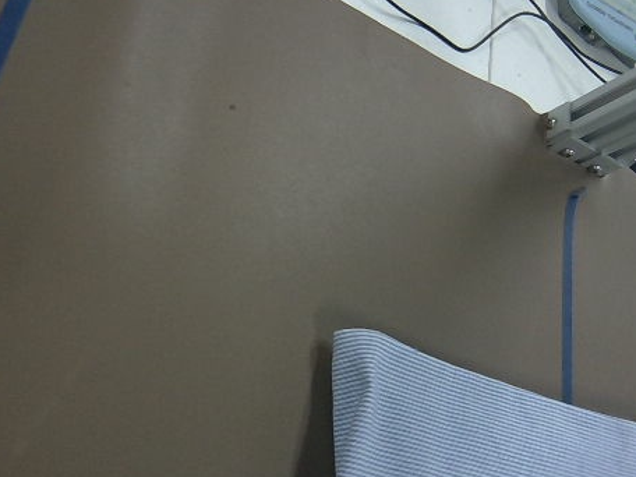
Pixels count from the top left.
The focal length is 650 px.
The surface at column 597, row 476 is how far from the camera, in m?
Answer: 0.432 m.
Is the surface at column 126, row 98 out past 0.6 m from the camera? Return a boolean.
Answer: False
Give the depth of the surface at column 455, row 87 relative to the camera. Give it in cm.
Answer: 47.8 cm.
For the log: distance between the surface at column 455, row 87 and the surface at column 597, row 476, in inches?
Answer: 11.2 in.
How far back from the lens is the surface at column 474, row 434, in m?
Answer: 0.390 m.
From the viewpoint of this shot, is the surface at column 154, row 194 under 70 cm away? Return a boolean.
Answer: True
